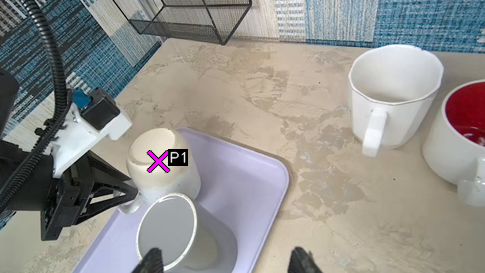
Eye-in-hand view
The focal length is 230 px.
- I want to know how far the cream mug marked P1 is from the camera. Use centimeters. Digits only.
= 27.9
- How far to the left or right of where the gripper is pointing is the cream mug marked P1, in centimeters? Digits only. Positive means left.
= 8.0
